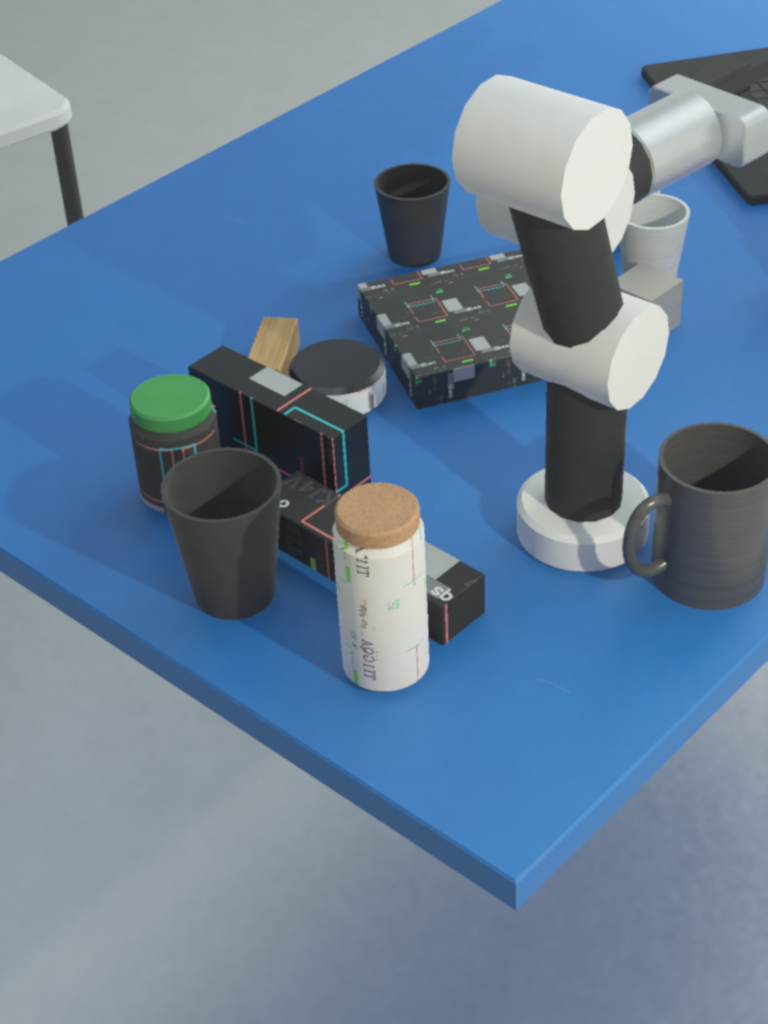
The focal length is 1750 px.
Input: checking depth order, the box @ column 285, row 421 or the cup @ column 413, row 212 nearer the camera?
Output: Of the two, the box @ column 285, row 421 and the cup @ column 413, row 212, the one nearest the camera is the box.
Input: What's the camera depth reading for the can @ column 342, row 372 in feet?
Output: From where the picture was taken, the can @ column 342, row 372 is about 5.0ft away.
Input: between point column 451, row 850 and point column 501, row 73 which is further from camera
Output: From the camera's viewpoint, the farther of point column 451, row 850 and point column 501, row 73 is point column 501, row 73.
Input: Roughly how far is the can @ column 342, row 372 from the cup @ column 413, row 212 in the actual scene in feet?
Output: The Euclidean distance from the can @ column 342, row 372 to the cup @ column 413, row 212 measures 0.8ft.
